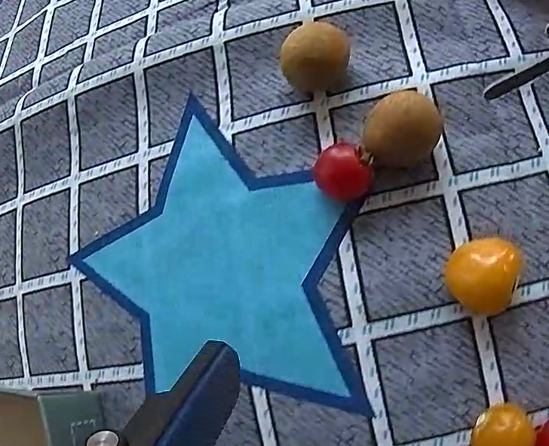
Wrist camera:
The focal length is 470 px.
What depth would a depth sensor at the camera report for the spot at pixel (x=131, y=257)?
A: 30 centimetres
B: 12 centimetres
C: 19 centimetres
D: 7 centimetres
C
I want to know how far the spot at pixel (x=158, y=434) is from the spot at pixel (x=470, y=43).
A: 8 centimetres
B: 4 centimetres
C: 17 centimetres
C
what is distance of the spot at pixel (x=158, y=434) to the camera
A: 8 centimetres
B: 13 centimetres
A
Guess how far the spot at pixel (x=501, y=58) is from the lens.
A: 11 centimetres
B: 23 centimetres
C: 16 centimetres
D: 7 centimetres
C
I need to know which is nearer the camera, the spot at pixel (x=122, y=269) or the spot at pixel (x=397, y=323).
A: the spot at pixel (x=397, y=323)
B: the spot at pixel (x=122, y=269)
A
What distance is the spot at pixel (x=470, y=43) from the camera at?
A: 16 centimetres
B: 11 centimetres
A
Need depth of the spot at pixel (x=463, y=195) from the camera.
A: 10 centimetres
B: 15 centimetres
B
